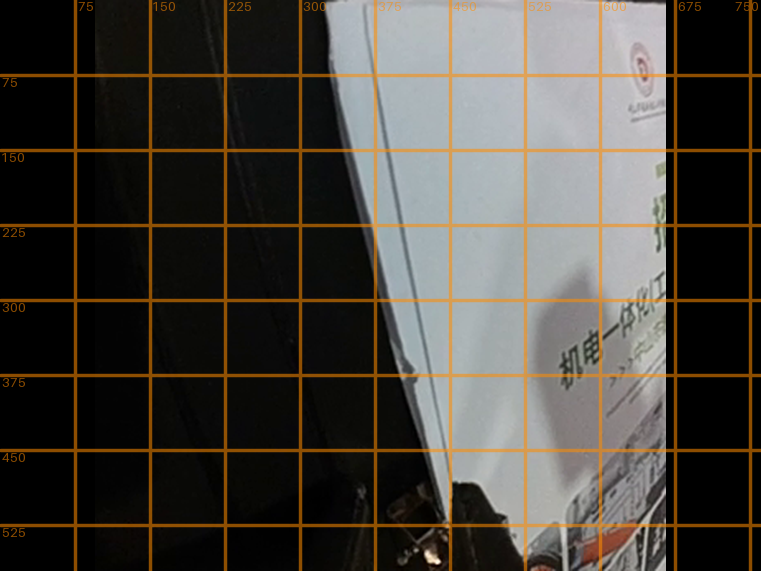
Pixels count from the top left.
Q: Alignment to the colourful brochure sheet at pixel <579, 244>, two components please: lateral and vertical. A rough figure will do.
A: right by 4 cm, then up by 2 cm
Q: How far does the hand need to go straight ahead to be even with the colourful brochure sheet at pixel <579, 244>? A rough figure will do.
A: 6 cm
